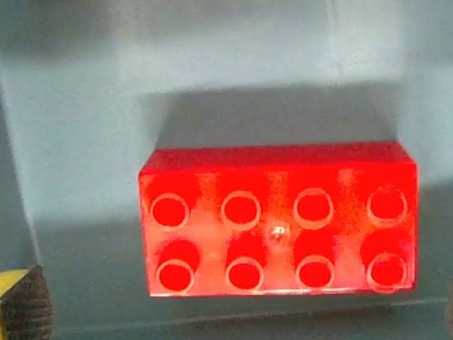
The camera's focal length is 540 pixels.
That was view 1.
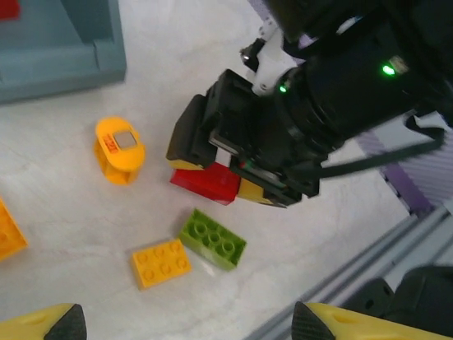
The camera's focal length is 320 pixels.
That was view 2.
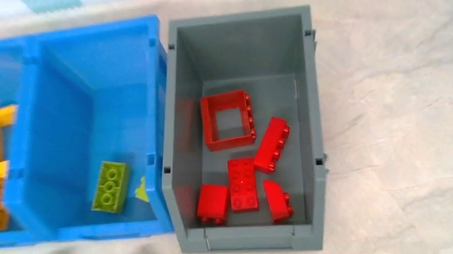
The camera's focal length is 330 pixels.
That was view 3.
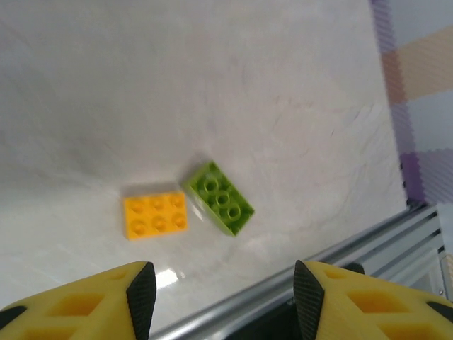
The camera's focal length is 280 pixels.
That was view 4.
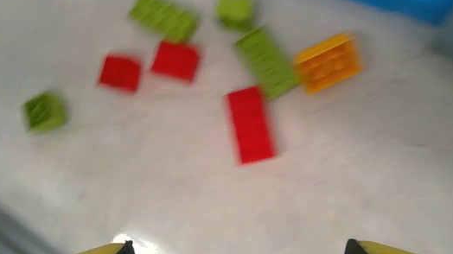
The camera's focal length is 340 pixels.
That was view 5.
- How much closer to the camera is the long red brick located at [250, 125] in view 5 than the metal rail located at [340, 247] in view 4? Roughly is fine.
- 53 mm
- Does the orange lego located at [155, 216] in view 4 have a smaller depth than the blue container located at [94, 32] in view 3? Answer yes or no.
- Yes
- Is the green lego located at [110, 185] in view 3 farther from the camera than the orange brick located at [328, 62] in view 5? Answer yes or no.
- Yes
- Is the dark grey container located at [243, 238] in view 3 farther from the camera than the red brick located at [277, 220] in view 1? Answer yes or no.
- Yes
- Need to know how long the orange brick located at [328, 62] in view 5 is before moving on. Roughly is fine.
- Around 50 mm
